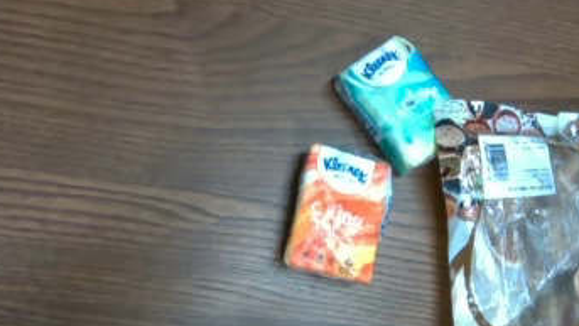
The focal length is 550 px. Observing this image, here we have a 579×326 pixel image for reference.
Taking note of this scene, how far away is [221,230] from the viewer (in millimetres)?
333

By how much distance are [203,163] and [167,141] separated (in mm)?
25

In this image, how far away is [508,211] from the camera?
328mm

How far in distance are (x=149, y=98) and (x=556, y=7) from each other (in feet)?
0.99

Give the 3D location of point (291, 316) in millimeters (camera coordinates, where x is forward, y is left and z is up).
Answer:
(327, -1, -93)

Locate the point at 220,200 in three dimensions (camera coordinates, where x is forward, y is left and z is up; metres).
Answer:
(0.337, 0.041, -0.023)

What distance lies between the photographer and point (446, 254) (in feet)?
1.15

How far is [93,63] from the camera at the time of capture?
0.34 meters

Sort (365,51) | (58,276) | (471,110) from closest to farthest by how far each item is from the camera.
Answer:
(58,276) < (471,110) < (365,51)

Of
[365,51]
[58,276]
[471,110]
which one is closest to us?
[58,276]

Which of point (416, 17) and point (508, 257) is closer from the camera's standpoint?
point (508, 257)

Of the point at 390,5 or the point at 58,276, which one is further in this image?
the point at 390,5

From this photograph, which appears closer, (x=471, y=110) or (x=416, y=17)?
(x=471, y=110)

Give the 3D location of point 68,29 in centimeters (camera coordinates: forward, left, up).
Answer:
(34.7, 13.1, 7.9)

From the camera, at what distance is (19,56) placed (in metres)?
0.34

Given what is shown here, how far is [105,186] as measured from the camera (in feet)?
1.08

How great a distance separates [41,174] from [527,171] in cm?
29.1

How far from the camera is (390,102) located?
0.34 meters

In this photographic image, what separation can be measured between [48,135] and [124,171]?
0.05 meters

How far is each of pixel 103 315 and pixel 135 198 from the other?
0.227ft

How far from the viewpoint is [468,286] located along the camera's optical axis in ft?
1.06

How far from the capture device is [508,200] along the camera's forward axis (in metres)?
0.33
